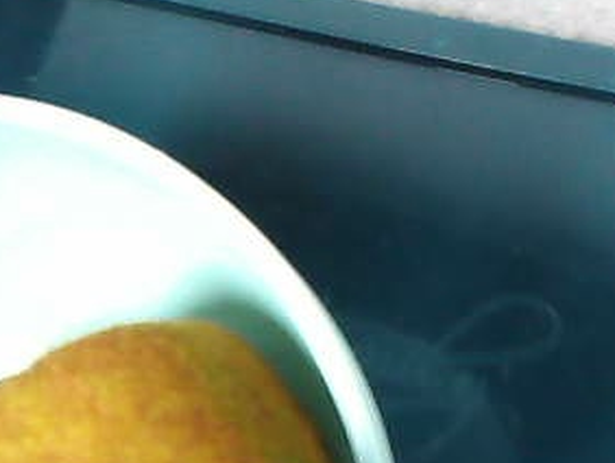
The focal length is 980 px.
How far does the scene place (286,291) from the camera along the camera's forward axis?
0.331 feet

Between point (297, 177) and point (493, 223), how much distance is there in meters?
0.04

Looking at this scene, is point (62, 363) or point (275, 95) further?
point (275, 95)

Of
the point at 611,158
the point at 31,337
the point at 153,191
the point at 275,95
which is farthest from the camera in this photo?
the point at 275,95

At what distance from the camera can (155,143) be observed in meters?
0.23

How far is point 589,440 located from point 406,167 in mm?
69

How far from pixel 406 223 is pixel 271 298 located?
0.09 meters

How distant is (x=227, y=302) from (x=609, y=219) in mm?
96

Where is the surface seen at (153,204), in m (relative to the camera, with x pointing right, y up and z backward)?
(-0.020, 0.004, -0.131)

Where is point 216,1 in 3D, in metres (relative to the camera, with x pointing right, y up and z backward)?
(-0.021, 0.053, -0.232)

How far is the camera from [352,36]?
22.1cm

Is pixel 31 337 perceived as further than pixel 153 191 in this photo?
Yes

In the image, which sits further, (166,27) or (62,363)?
(166,27)

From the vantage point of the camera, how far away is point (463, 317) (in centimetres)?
20.3

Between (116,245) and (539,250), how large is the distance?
9.6cm

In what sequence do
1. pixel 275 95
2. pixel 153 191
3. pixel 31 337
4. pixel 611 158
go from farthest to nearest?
pixel 275 95 → pixel 611 158 → pixel 31 337 → pixel 153 191

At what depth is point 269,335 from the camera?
13.6cm

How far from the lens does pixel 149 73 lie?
0.768ft

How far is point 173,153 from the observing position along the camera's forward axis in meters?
0.23

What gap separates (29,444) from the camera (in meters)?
0.12

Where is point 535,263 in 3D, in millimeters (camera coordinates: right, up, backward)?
(47, -7, -202)

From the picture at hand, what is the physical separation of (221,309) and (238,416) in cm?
2.2

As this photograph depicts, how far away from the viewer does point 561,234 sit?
0.20 metres
